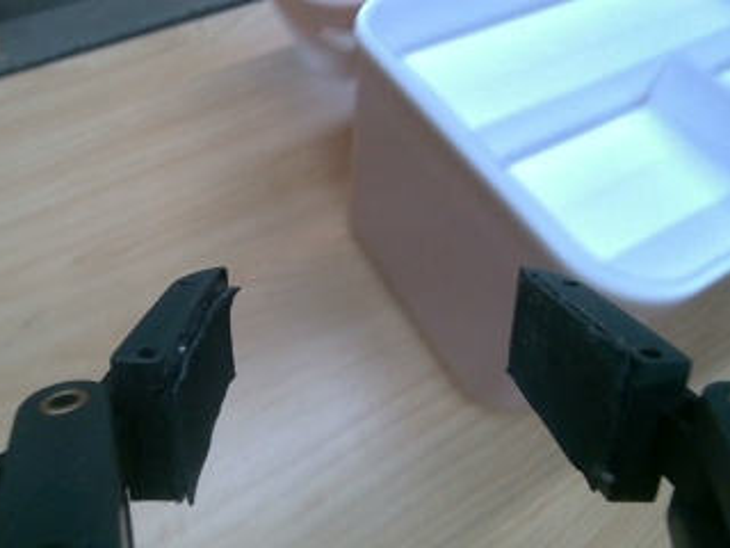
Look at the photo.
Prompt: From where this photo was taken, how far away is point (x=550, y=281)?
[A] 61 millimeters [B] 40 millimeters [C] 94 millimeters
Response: [C]

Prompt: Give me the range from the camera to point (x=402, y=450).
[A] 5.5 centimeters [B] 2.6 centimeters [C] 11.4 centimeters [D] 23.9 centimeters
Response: [D]

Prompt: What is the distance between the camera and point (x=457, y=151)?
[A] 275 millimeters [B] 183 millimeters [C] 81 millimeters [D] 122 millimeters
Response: [B]

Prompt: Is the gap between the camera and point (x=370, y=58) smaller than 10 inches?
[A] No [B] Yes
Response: [B]

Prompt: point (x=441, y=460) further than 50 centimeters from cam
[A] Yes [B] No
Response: [B]

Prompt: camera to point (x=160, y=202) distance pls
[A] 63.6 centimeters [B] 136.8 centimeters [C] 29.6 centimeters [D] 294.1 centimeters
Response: [C]

